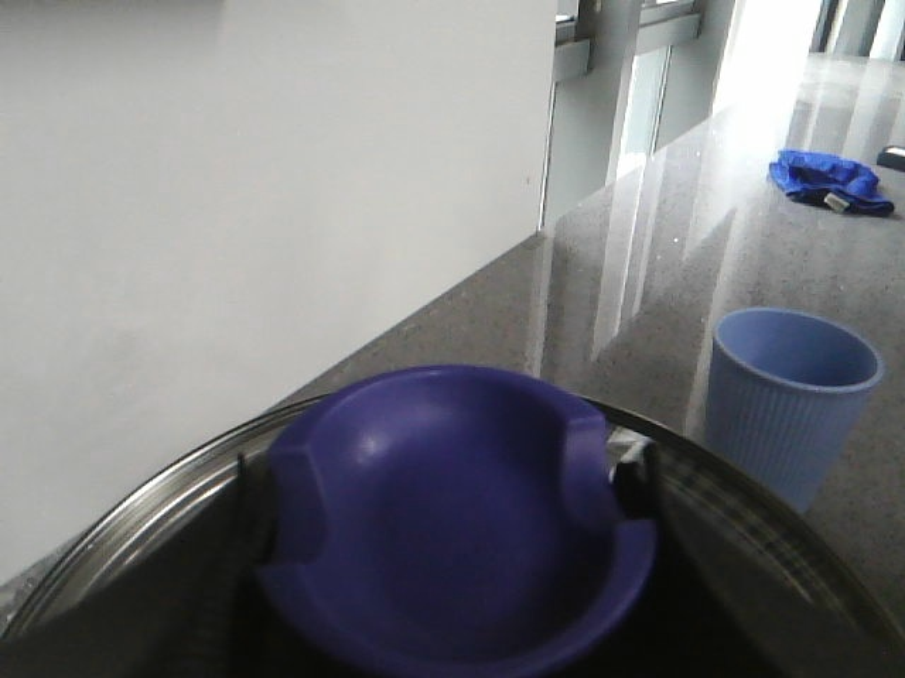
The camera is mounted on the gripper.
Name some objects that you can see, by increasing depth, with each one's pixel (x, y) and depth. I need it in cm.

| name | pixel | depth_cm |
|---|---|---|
| black object | [740, 585] | 7.2 |
| round metal tray | [758, 521] | 16.2 |
| light blue cup | [788, 389] | 33.2 |
| blue cloth | [840, 184] | 87.8 |

